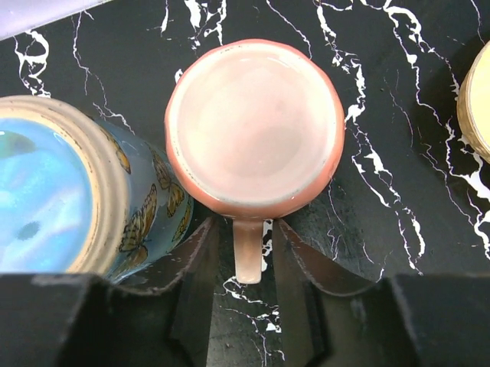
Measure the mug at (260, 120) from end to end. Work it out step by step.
Physical size ≈ 7.8 cm
Endpoints: (202, 203), (306, 56)
Size in pixels = √((306 - 202)² + (203 - 56)²) = 180 px
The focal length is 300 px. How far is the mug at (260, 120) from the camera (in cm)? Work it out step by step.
Depth = focal length · physical size / size in pixels = 300 · 7.8 / 180 = 13.0 cm
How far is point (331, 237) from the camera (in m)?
0.21
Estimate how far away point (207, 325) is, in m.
0.10
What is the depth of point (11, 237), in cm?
10.6
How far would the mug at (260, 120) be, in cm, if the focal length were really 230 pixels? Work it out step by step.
Depth = focal length · physical size / size in pixels = 230 · 7.8 / 180 = 10.0 cm
